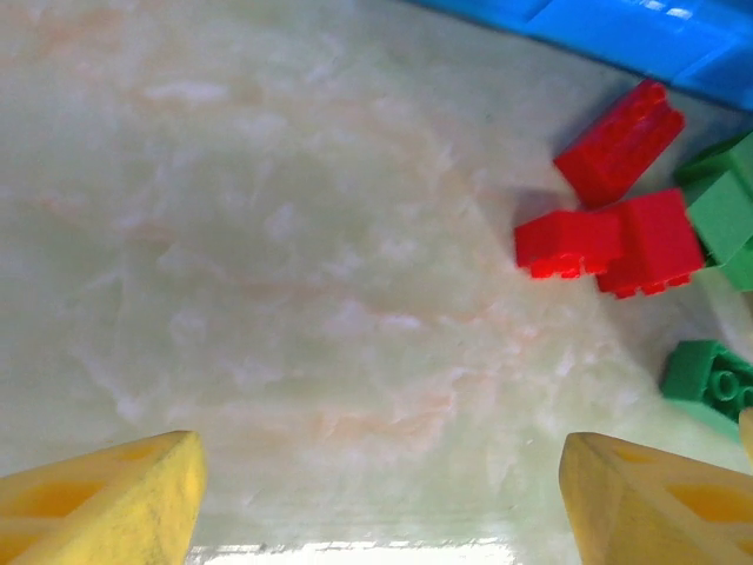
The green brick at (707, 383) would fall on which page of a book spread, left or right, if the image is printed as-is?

right

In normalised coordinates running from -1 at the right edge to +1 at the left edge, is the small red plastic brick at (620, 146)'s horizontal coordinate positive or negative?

negative

